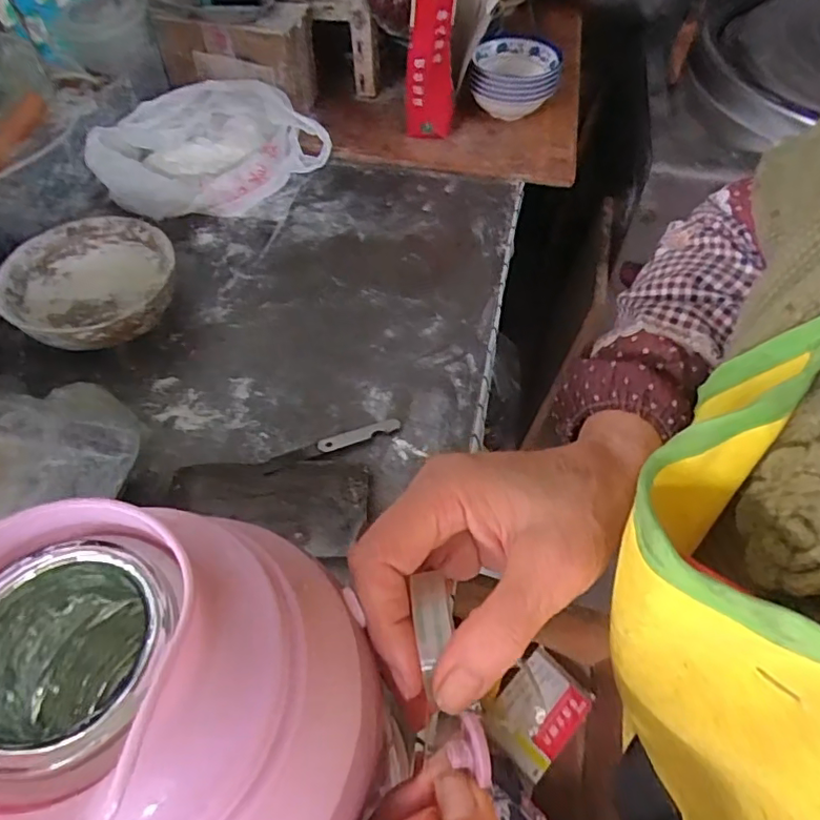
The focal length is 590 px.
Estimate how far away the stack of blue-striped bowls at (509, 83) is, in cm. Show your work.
Edge pixels: (468, 77), (560, 77)
True size ≈ 15.5 cm
Apparent size = 560 - 468 = 92 px
Distance from the camera = focal length × true size / apparent size = 590 × 15.5 / 92 = 99.4 cm
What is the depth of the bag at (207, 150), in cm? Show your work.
Edge pixels: (112, 200), (292, 104)
True size ≈ 29.7 cm
Apparent size = √((292 - 112)² + (200 - 104)²) = 204 px
Distance from the camera = focal length × true size / apparent size = 590 × 29.7 / 204 = 85.9 cm
